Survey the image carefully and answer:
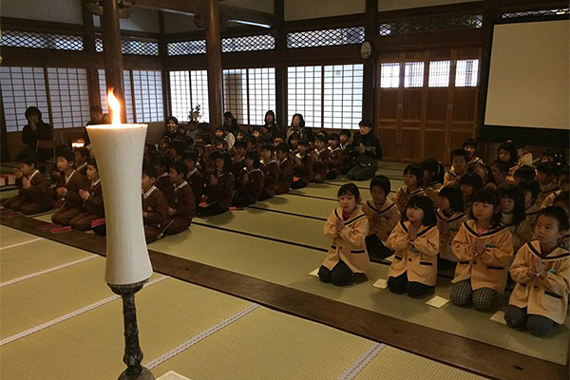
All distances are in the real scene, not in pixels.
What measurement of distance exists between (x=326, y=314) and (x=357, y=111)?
26.1 ft

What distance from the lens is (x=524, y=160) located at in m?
5.94

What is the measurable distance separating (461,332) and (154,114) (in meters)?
12.5

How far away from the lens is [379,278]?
12.0 ft

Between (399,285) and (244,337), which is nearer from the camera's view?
(244,337)

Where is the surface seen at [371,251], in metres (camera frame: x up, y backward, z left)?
(-0.58, -4.29, -0.82)

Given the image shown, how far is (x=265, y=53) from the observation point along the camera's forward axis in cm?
1130

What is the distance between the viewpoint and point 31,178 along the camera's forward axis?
19.3 ft

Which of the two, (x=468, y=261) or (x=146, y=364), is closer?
(x=146, y=364)

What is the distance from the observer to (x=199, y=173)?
20.0ft

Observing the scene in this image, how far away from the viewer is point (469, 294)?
3.14 metres

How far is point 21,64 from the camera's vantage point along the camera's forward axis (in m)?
10.1

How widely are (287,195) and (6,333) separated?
176 inches

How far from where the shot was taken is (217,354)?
2.57 m

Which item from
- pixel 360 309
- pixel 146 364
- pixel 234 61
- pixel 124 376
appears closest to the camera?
pixel 124 376

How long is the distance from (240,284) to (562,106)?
660 centimetres

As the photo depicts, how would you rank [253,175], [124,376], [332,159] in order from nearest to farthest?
1. [124,376]
2. [253,175]
3. [332,159]

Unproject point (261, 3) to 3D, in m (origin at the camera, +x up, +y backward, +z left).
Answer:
(4.39, -10.65, 0.55)

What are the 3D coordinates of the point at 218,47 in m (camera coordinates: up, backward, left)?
(2.82, -8.94, 1.32)

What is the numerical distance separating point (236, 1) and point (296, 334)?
961 cm

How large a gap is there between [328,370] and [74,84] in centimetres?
1104

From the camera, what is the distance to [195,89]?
43.4ft

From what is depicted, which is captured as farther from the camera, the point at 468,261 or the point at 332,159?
the point at 332,159
